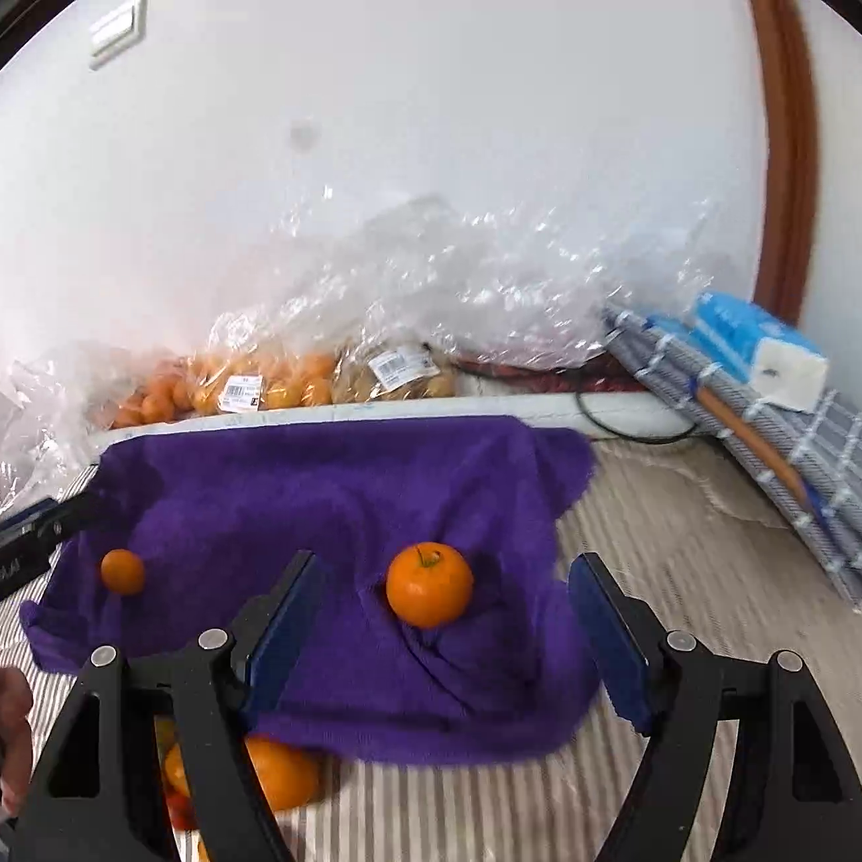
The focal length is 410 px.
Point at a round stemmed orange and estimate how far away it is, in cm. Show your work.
Position in the image: (430, 585)
Edges: (386, 599), (471, 570)
Size in pixels = sqrt((471 - 386)**2 + (599 - 570)**2) = 90 px
Physical size ~ 4.3 cm
Distance from the camera = focal length * physical size / size in pixels = 410 * 4.3 / 90 = 19.6 cm
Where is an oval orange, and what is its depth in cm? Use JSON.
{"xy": [123, 572], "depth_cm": 19.6}
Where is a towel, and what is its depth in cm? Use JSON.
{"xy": [320, 484], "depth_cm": 27.9}
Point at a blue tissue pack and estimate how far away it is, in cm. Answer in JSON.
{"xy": [764, 345], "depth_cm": 24.5}
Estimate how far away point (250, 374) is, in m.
0.36
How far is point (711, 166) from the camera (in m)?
0.32
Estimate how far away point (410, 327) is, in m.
0.34
